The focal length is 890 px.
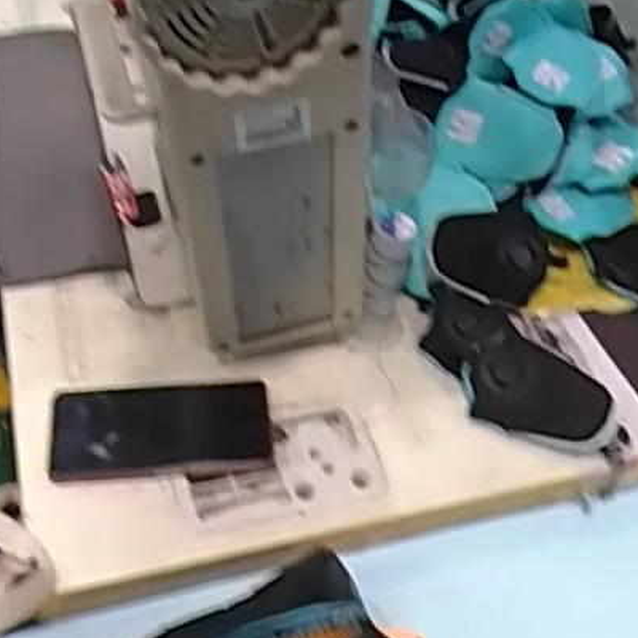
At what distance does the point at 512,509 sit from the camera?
704 millimetres

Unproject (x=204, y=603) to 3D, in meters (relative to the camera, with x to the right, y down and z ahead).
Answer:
(-0.079, 0.195, 0.623)

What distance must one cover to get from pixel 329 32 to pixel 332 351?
32.6cm

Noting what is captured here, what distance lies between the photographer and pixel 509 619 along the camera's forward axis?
663 millimetres

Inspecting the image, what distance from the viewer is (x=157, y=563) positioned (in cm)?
60.6

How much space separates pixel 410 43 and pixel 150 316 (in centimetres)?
43.4

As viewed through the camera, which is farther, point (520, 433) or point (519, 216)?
point (519, 216)

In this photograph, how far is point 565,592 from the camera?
26.88 inches

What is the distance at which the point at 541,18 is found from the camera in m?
0.873

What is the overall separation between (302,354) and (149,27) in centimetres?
36.2

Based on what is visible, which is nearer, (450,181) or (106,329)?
(106,329)

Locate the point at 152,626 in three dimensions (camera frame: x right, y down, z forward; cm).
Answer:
(-11.1, 20.3, 60.1)

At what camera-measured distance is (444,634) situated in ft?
2.117

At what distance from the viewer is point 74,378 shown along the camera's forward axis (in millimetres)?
679

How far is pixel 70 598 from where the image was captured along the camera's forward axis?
600mm

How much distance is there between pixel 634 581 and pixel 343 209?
0.354 meters

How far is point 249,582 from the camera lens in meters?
0.635

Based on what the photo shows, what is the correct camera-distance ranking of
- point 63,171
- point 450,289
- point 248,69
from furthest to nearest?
1. point 63,171
2. point 450,289
3. point 248,69

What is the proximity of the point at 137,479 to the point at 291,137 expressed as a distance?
0.882ft

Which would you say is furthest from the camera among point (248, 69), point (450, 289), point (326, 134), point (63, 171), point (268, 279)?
point (63, 171)

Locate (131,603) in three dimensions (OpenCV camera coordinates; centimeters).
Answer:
(-13.1, 19.7, 62.5)

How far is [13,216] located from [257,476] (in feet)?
1.532

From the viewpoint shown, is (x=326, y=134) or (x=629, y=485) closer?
(x=326, y=134)
